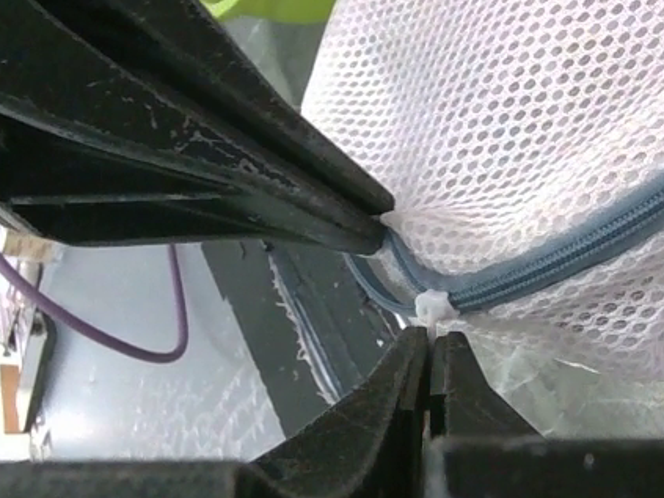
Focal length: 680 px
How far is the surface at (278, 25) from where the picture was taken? 51.1 cm
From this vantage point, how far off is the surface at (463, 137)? 17.0 cm
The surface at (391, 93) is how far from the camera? 19.6 cm
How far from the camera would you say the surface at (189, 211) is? 17.4 cm
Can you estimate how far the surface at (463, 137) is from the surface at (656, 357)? 7.1 cm
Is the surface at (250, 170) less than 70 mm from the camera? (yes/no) no
